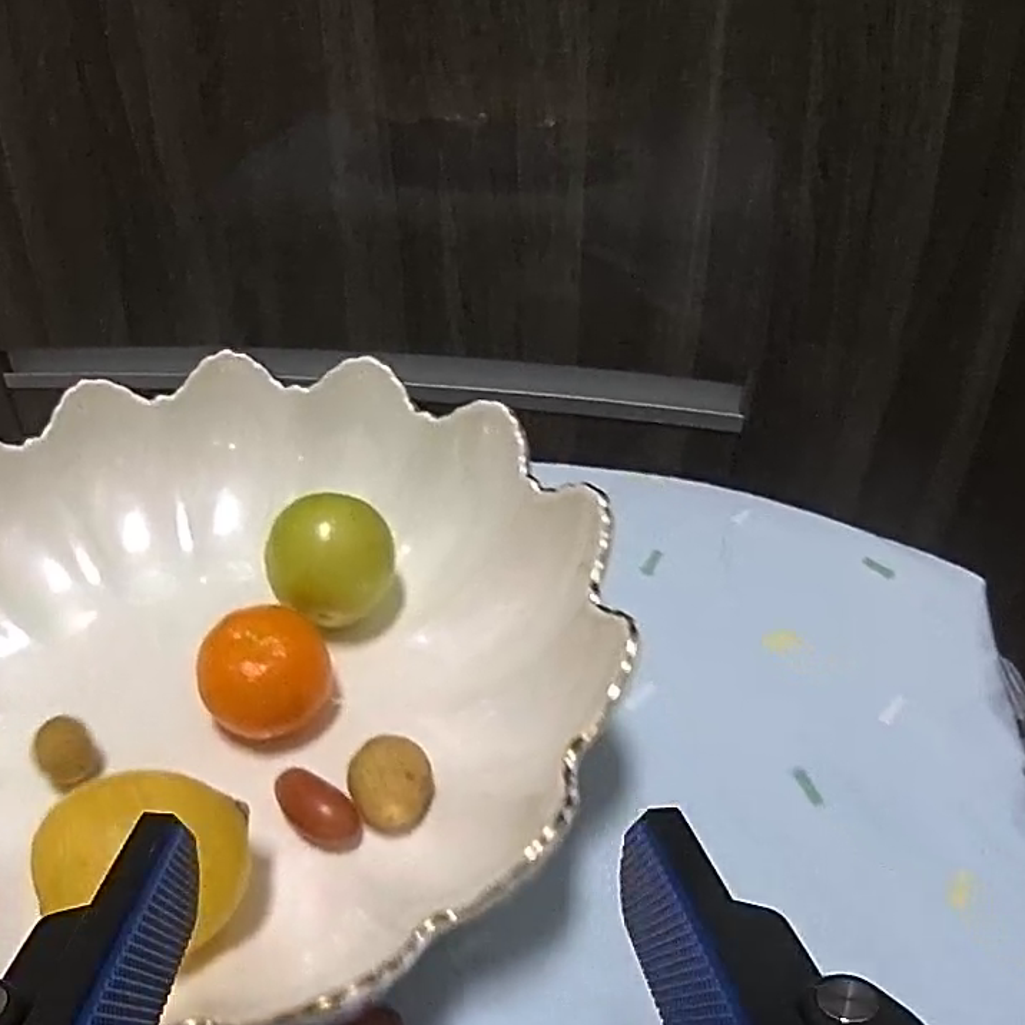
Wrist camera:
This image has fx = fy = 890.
Is the pixel column number of the lemon higher than that of the image's centre column?
a. yes
b. no
b. no
Which side edge of the image, left or right, would the lemon reach if pushed sideways along the longest route out?
a. right
b. left
a. right
